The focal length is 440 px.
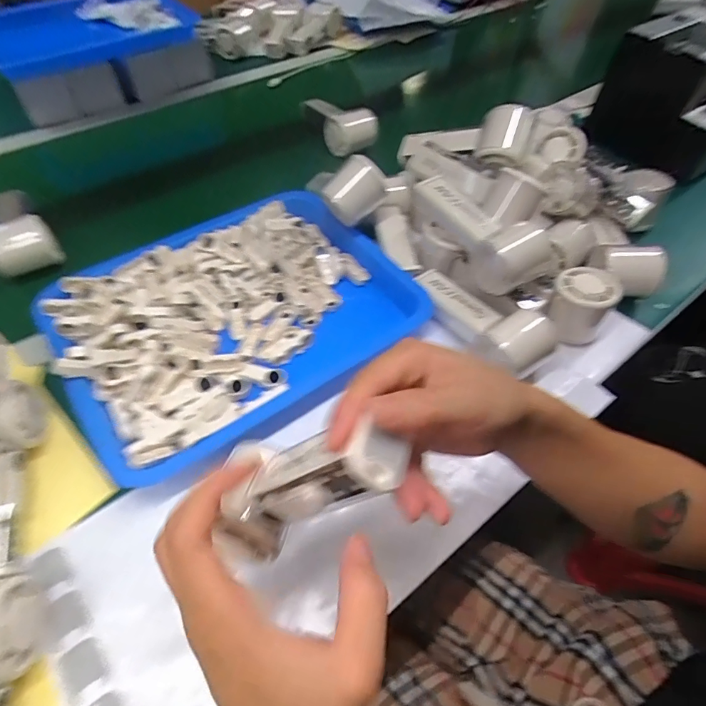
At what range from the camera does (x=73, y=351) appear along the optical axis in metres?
0.388

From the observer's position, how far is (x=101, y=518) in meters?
0.348

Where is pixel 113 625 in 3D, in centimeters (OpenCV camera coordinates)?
(-16.4, 18.6, 30.4)

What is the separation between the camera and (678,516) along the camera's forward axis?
314 mm

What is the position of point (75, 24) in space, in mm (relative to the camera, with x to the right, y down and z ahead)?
(-502, -595, 806)

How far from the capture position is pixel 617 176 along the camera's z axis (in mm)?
572

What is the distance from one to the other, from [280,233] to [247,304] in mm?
109

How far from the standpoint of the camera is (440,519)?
230 millimetres

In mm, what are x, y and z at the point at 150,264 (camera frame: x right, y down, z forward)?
(-216, -95, 476)

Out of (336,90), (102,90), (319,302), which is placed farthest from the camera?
(336,90)

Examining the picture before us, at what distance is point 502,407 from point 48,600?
33.3 cm

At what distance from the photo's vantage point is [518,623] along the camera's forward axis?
455mm

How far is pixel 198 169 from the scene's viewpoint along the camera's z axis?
777 millimetres

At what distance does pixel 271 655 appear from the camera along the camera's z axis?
0.176 m

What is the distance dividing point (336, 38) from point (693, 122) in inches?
29.12

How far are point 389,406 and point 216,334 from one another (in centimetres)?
28.3

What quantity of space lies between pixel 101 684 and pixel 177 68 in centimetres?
89.3

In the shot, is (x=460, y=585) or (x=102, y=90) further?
(x=102, y=90)

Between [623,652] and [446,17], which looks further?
[446,17]

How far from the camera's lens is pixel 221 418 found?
36.6 centimetres

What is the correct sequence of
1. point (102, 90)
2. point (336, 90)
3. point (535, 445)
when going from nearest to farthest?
point (535, 445), point (102, 90), point (336, 90)

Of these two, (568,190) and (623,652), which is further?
(568,190)

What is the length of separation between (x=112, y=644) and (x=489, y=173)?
522 millimetres
